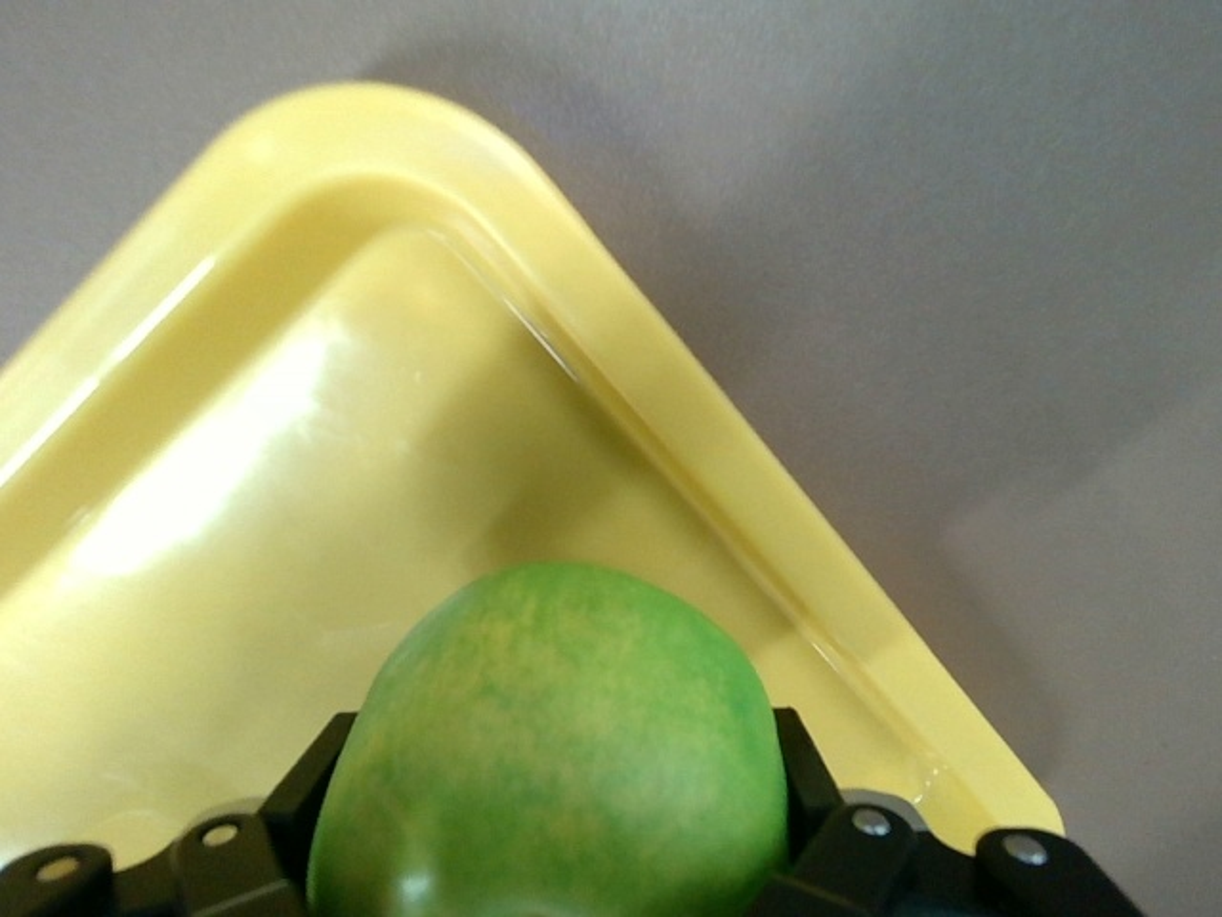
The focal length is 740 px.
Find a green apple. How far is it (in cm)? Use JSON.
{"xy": [562, 753], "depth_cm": 10.2}
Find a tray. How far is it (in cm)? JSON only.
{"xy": [363, 377], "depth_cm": 15.4}
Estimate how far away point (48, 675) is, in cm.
18.2
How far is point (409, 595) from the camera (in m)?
0.178
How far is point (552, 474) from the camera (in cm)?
16.5
